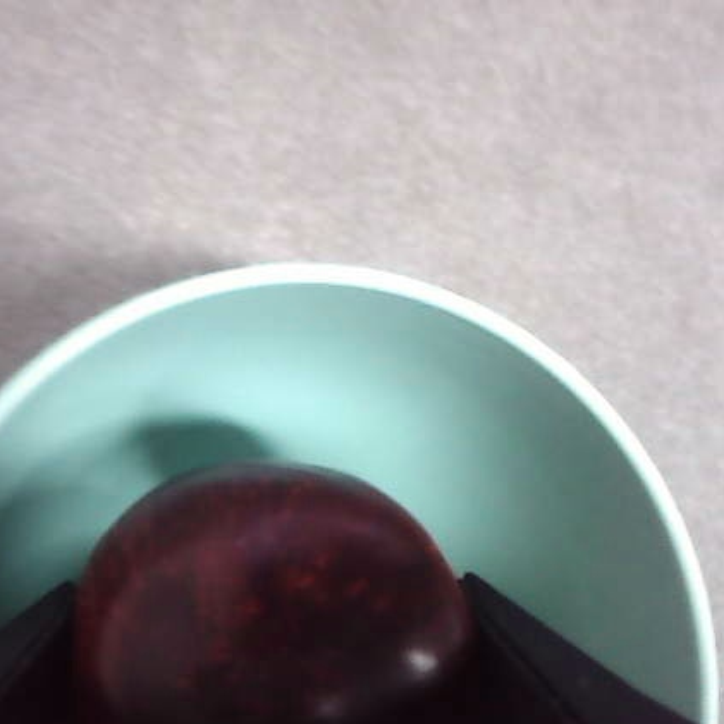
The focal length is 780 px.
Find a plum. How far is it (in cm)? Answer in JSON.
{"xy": [272, 662], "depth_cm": 9.8}
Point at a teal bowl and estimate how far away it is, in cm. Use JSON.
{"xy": [372, 374], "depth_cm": 14.8}
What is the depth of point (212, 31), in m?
0.187
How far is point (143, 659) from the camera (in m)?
0.102
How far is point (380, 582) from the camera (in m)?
0.105
